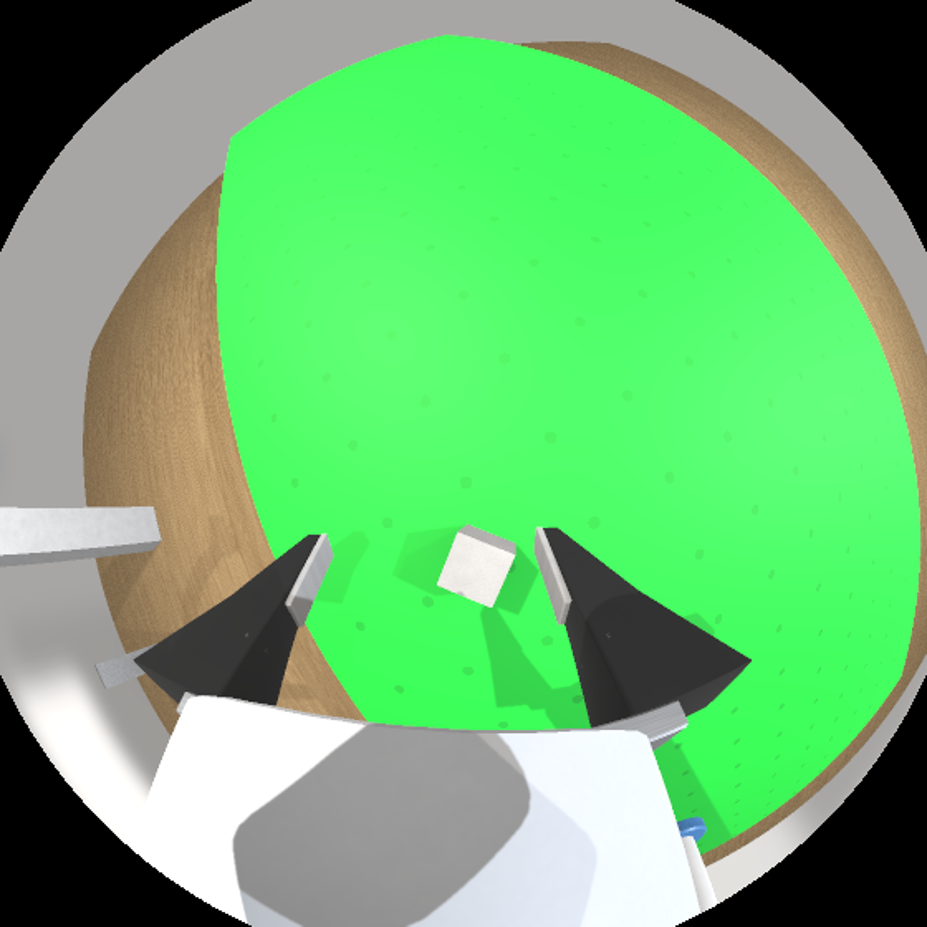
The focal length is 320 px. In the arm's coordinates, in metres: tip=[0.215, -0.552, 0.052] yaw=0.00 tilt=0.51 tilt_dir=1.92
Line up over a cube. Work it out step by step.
Cube: at (477, 565)
Where the gripper would land: (472, 515)
Error right in the picture: about 0.006 m
Error up in the picture: about -0.023 m
Picture right, in the arm's axes = (cos(yaw), sin(yaw)) = (cos(0.00), sin(0.00)) = (1.000, 0.000)
Picture up, in the arm's axes = (-sin(yaw), cos(yaw)) = (0.000, 1.000)
Move = error right * picture right + error up * picture up = 0.006 * (1.000, 0.000) + (-0.023) * (0.000, 1.000) = (0.006, -0.023) m
Goal = tip + move = (0.215, -0.552) + (0.006, -0.023) = (0.221, -0.575) m
Length of the move = sqrt(0.006^2 + (-0.023)^2) = 0.024 m
Lined up already (within 0.02 m)? 0.024 >= 0.02, so no
